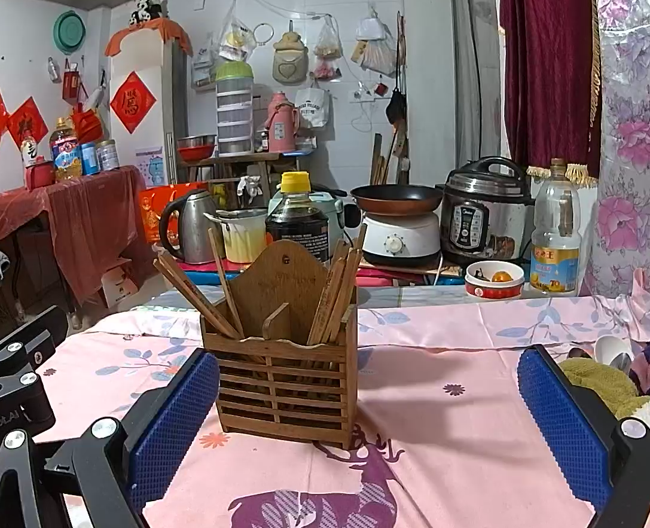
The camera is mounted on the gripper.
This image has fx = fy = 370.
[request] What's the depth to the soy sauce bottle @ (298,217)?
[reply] ~40.3cm
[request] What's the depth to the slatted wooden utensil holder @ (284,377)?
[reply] ~33.6cm
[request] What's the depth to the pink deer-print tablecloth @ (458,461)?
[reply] ~29.0cm
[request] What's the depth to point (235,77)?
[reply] ~199.1cm
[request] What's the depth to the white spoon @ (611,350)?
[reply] ~38.0cm
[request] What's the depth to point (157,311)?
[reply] ~68.1cm
